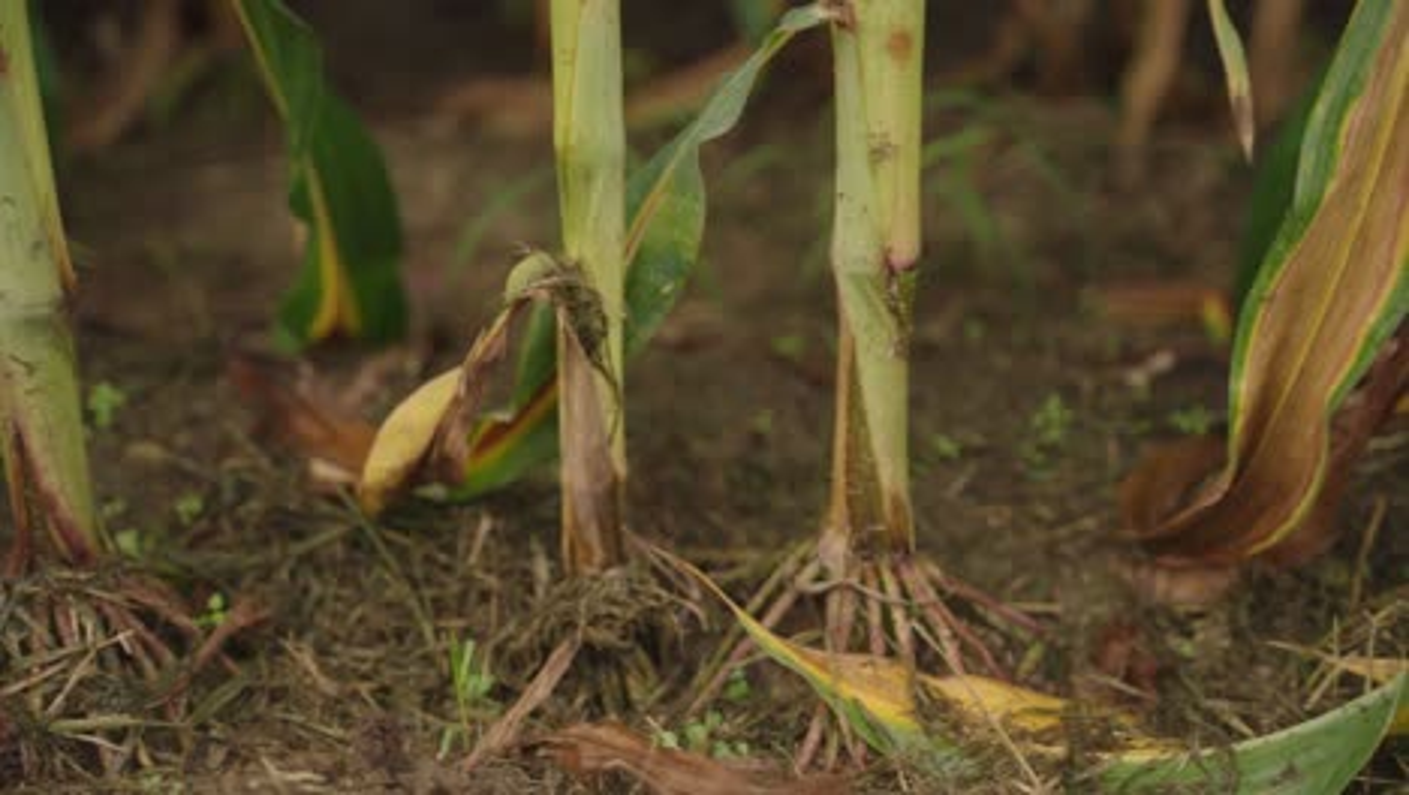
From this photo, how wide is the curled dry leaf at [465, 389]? 1.1 inches.
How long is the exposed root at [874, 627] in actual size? 3.8 inches.
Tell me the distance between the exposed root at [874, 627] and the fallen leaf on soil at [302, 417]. 8.0 inches.
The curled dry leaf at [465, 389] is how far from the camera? 38.7 inches.
